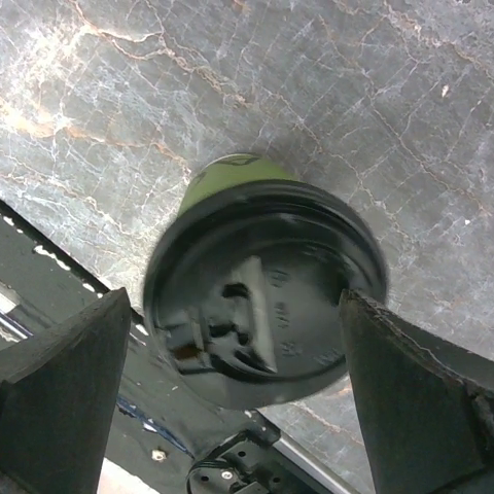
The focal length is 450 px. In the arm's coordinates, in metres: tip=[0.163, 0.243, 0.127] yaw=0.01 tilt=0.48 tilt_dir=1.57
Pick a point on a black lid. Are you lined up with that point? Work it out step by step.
Black lid: pixel (260, 256)
Spot straight below the gripper: (233, 294)
Offset right in the picture ~ 0.009 m
Offset up in the picture ~ 0.014 m
Picture right, in the arm's axes = (cos(yaw), sin(yaw)) = (cos(0.01), sin(0.01)) = (1.000, 0.010)
Picture up, in the arm's axes = (-sin(yaw), cos(yaw)) = (-0.010, 1.000)
Move = offset right * picture right + offset up * picture up = 0.009 * (1.000, 0.010) + 0.014 * (-0.010, 1.000) = (0.009, 0.014) m
Goal = tip + move = (0.163, 0.243) + (0.009, 0.014) = (0.172, 0.257) m
Length of the move = sqrt(0.009**2 + 0.014**2) = 0.017 m
Lined up (within 0.02 m)? 0.017 < 0.02, so yes
